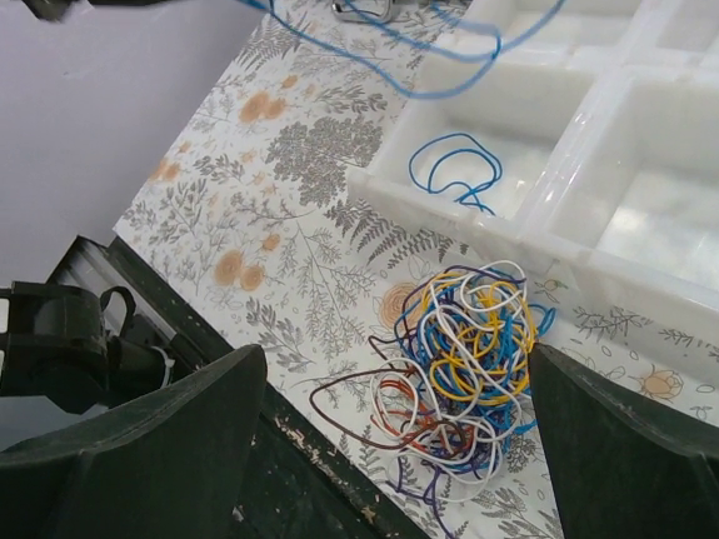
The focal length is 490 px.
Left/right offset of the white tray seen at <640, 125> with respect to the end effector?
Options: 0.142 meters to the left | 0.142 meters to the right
0.142 meters to the right

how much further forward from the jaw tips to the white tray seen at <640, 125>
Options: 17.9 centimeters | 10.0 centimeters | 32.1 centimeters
17.9 centimeters

